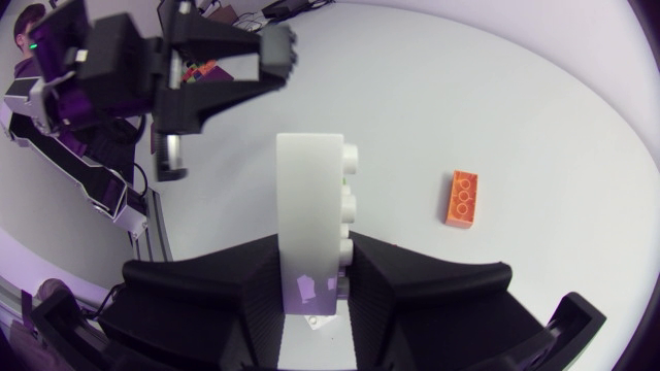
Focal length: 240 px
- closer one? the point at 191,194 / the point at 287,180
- the point at 287,180
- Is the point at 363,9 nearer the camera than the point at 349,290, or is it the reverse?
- the point at 349,290
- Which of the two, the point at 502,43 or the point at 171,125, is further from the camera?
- the point at 502,43
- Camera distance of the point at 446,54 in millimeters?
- ~396 millimetres
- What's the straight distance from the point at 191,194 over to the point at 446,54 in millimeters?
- ~594 millimetres
